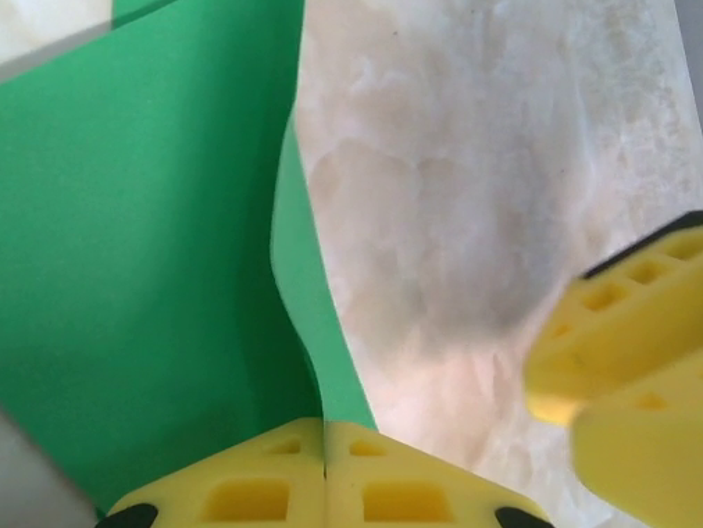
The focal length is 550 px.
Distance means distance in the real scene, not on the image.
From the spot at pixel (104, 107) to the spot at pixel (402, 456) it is 7.0 cm.
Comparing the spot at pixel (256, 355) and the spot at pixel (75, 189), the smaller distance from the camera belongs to the spot at pixel (75, 189).
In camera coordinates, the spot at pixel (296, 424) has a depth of 8.9 cm.
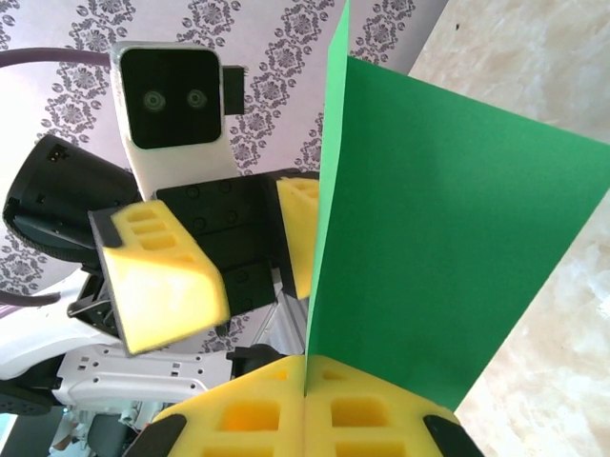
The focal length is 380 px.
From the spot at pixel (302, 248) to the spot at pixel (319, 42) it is 59.5 cm.
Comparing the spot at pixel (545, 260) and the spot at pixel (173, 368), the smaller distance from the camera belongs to the spot at pixel (545, 260).
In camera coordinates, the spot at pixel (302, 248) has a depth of 15.2 cm.
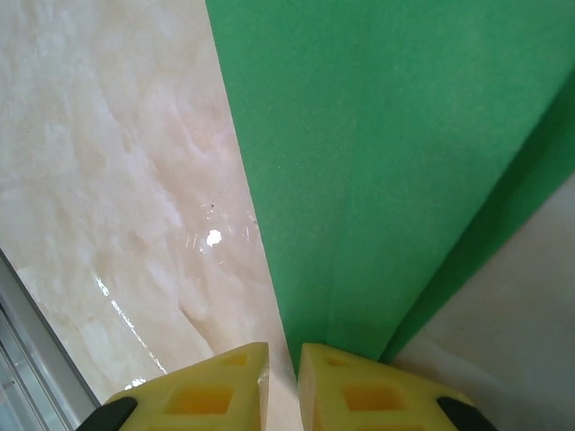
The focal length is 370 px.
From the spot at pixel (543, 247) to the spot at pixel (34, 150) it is 19.4 cm.
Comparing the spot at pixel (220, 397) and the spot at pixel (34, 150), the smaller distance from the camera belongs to the spot at pixel (220, 397).
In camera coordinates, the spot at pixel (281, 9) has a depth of 8.1 cm.
